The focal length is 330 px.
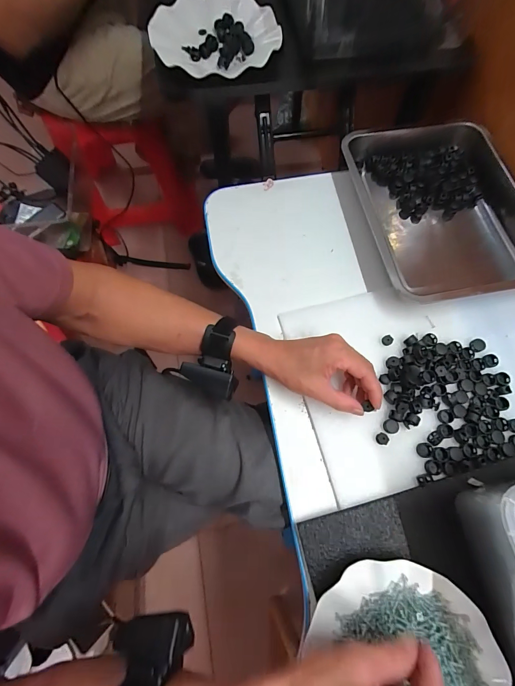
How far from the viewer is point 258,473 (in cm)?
40.8

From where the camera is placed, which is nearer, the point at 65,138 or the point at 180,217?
the point at 65,138

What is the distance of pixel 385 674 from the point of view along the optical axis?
254 millimetres

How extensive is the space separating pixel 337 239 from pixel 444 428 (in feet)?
0.985

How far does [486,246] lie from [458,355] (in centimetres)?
19.8

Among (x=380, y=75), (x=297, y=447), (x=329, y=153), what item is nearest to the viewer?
(x=297, y=447)

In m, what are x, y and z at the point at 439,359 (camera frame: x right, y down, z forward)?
(0.237, 0.020, 0.418)

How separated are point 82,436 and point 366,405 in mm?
323

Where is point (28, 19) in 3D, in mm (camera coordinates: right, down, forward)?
(-422, -597, 595)

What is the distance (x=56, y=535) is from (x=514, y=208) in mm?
781

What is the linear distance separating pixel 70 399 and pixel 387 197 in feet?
1.787

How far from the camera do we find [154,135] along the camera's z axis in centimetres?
91.7

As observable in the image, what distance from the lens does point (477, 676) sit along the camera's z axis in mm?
307

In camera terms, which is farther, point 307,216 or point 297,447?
point 307,216

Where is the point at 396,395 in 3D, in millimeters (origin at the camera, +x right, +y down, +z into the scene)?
(172, 64, 404)

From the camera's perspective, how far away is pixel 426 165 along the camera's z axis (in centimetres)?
52.3

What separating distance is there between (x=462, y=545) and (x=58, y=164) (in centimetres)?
115.1

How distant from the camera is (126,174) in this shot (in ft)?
4.476

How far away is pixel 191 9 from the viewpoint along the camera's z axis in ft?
1.663

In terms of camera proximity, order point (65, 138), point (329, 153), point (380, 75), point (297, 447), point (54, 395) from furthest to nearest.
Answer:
point (329, 153), point (65, 138), point (380, 75), point (297, 447), point (54, 395)

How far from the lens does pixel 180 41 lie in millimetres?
485

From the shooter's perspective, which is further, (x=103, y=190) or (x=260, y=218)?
(x=103, y=190)

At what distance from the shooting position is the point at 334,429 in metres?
0.409
